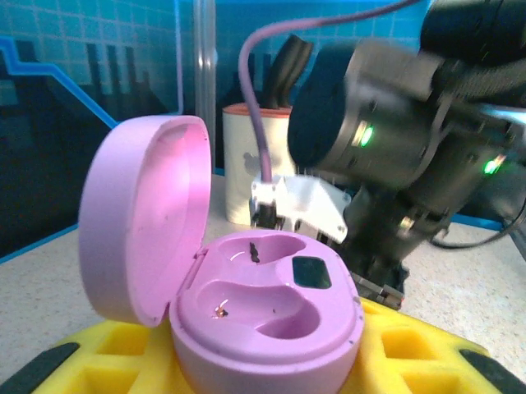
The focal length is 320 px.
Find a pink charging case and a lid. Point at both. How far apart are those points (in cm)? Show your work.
Pink charging case: at (261, 307), depth ≈ 6.8 cm
Lid: at (143, 215), depth ≈ 6.5 cm
Offset in the image plane ≈ 3.1 cm
Depth offset = 6.8 - 6.5 = 0.3 cm
Distance = √(offset in the image plane² + depth offset²) = √(3.1² + 0.3²) = 3.1 cm
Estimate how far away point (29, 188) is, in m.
0.50
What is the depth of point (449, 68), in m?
0.15
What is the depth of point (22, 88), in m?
0.46
